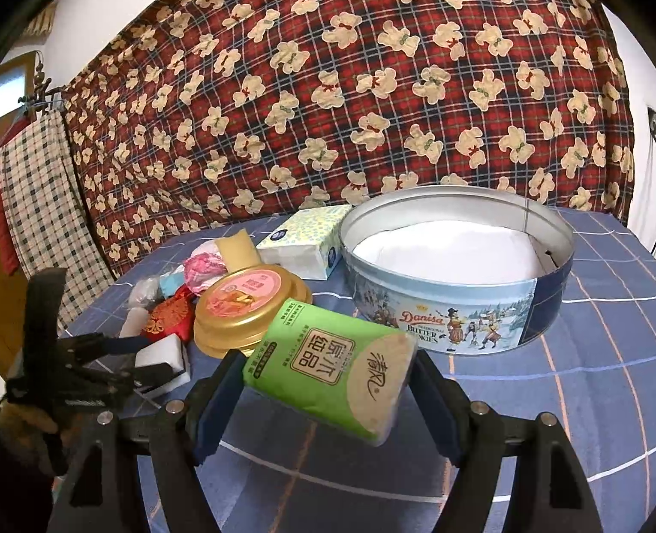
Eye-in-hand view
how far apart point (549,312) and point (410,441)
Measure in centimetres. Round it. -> 15 centimetres
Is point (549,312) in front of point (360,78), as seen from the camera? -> Yes
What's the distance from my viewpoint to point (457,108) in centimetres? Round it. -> 37 centimetres
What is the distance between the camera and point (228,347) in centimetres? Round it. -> 19 centimetres
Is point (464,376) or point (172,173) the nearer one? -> Point (464,376)
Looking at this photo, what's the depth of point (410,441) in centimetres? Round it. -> 13 centimetres
